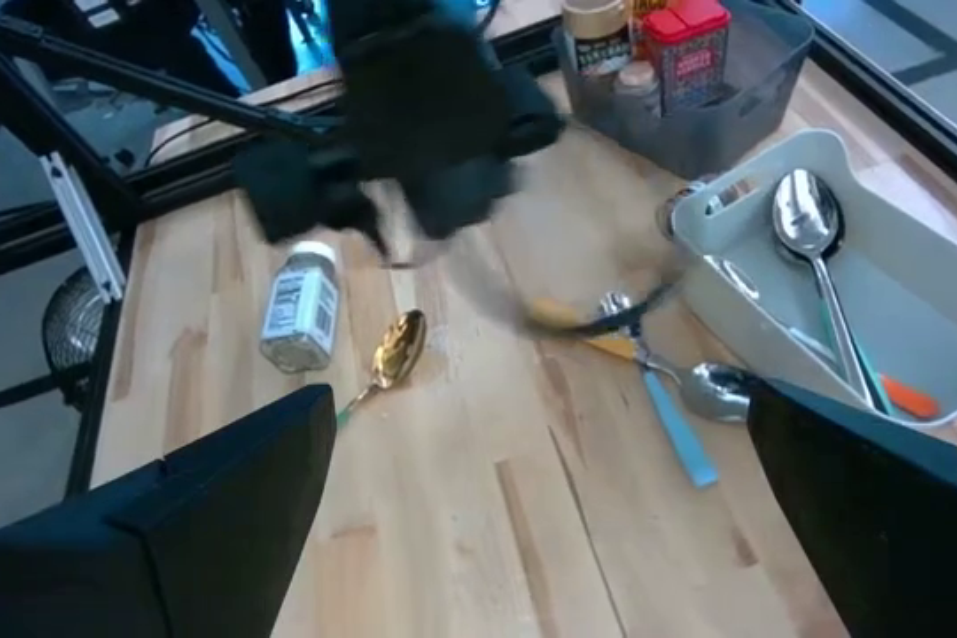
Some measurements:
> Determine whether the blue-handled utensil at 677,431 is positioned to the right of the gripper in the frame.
Yes.
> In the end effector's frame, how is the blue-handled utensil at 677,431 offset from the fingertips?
Right by 10.1 cm, down by 14.5 cm and forward by 22.6 cm.
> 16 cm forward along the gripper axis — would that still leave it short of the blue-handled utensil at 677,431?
Yes.
